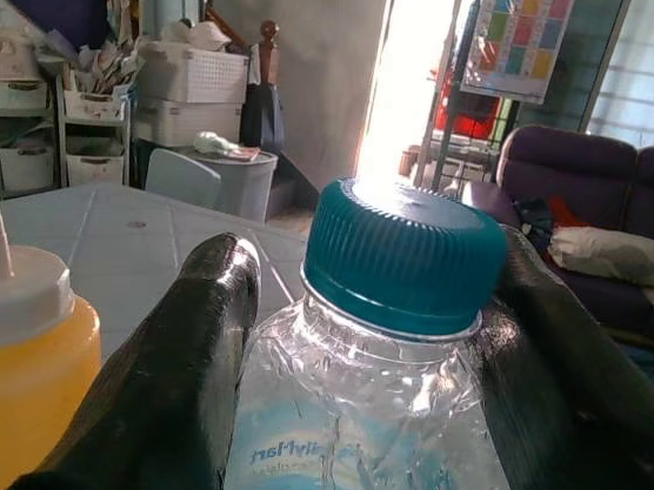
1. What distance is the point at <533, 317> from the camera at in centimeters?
The distance between the lens and the point at <533, 317> is 7.0 cm.
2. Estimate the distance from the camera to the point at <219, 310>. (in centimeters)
Measured from the camera, the point at <219, 310> is 8.0 cm away.
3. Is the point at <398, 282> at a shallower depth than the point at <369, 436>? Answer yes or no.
Yes
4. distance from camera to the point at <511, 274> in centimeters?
The camera is separated from the point at <511, 274> by 7.9 cm.
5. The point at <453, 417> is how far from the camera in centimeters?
The point at <453, 417> has a depth from the camera of 8.7 cm.
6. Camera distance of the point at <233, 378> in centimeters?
From where the picture was taken, the point at <233, 378> is about 7.5 cm away.
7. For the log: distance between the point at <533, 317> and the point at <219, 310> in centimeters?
As the crow flies, the point at <533, 317> to the point at <219, 310> is 4.9 cm.
